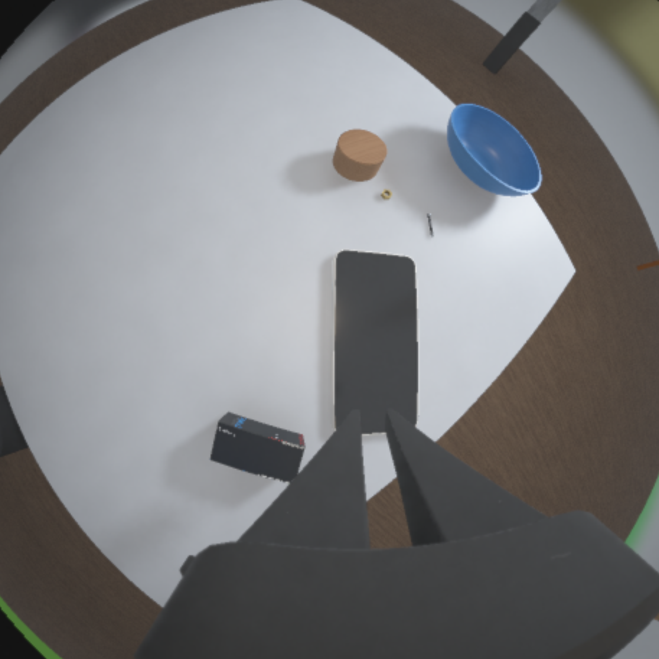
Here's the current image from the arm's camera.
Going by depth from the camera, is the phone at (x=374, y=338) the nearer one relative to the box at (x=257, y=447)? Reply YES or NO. NO.
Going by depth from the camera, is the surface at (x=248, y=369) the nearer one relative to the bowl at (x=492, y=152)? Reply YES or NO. YES.
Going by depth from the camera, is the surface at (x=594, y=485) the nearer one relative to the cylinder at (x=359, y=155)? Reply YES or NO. NO.
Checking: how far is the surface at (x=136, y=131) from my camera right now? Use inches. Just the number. 8.7
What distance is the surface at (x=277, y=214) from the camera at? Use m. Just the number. 0.235
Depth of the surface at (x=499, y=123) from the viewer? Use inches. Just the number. 9.6
